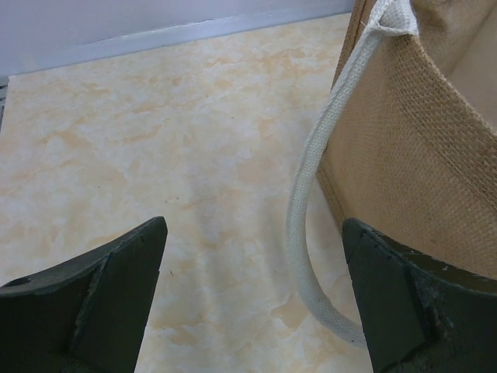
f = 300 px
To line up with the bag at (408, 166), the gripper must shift right.
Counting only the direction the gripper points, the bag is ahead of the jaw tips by 3.0 centimeters.
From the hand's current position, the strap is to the right.
